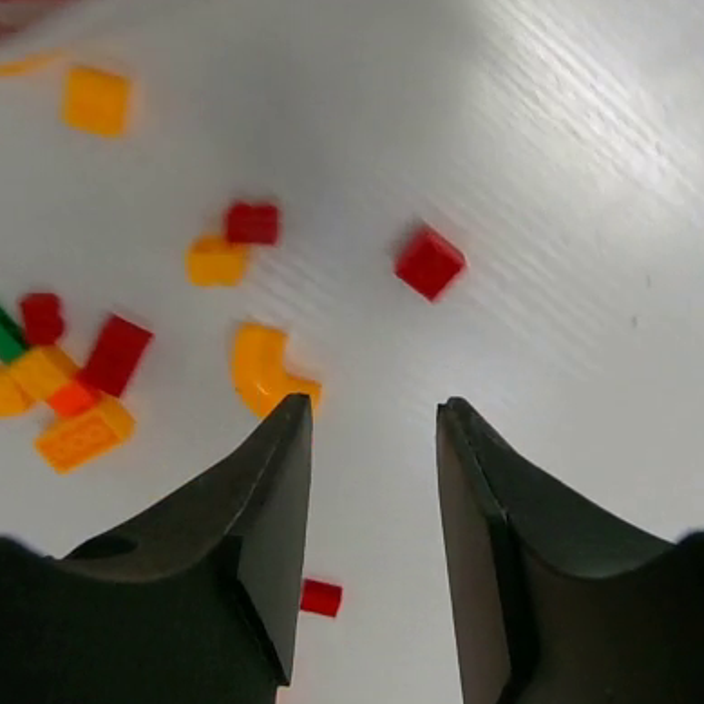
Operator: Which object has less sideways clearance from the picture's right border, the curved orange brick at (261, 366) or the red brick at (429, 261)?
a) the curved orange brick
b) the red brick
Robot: b)
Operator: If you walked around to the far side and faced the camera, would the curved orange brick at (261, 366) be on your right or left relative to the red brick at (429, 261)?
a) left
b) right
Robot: b)
